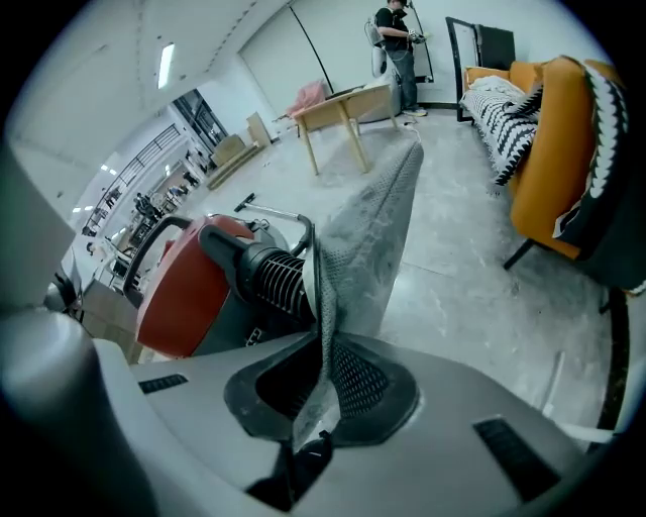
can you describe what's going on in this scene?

it's a wide fisheye view of a bright indoor space with white walls and a shiny grey floor, and a gripper in the foreground seems to be holding a grey textured cloth. there's a red and black machine with a ribbed black part on the left, and a sofa with patterned fabric on it on the right. further back, a person stands near a light wooden table.

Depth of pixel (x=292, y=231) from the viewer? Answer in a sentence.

I'd say 81.2 centimetres.

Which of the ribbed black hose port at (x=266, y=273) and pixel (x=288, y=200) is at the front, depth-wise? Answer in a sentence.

The ribbed black hose port at (x=266, y=273) is nearer.

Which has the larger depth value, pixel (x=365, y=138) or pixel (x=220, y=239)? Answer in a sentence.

It would be pixel (x=365, y=138).

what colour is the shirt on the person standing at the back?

black

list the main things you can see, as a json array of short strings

["grey textured cloth", "red and black machine", "sofa", "black and white patterned fabric", "wooden table", "pink cloth", "person", "black chair", "ceiling light"]

